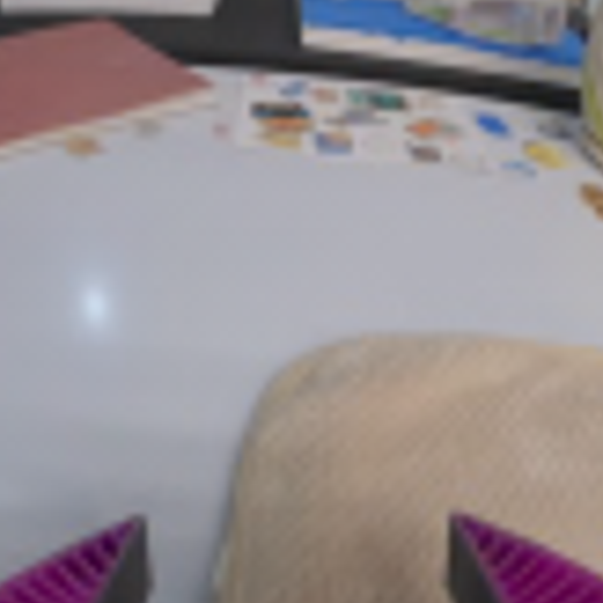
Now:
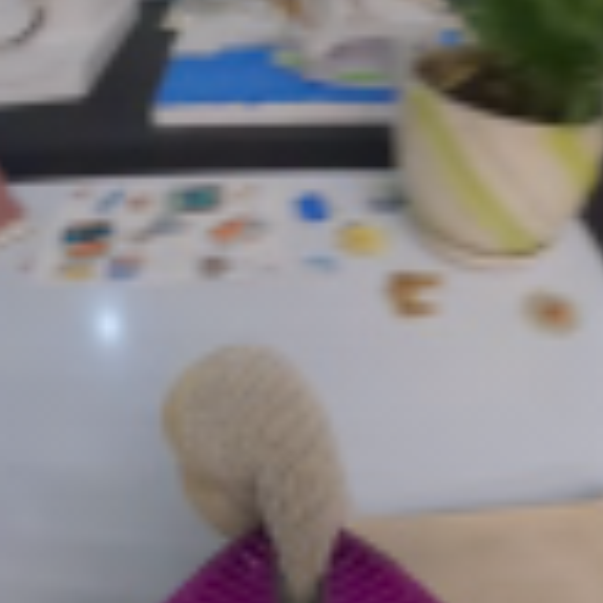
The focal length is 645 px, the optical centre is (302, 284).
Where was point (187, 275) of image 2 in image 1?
[400, 158]
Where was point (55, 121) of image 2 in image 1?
[188, 29]
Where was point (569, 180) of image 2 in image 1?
out of view
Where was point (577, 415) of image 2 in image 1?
out of view
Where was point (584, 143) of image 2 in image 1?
out of view
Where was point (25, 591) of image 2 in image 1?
[323, 429]
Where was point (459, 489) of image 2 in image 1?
out of view
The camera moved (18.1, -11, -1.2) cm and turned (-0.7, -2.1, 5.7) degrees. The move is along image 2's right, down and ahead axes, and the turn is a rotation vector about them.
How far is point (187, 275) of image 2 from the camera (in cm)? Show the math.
Match in image 1: (400, 158)
Lens distortion: small
Corrected for the turn = (400, 158) rotated by (0.7, 2.1, -5.7) degrees = (411, 139)
Shift in x = 411 - 187 = 224 px
Pixels from centre = 411 - 302 = 109 px
Depth = (focal length · move right - pixels from centre · move ahead) / shift = (645 · 18.1 - 109 · (-1.2)) / 224 = (11674.5 - (-130.8)) / 224 = 11805.3 / 224 = 52.7 cm
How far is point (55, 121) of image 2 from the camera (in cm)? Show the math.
Match in image 1: (188, 29)
Lens distortion: too large to triangulate
Estimated depth ≈ 81.3 cm
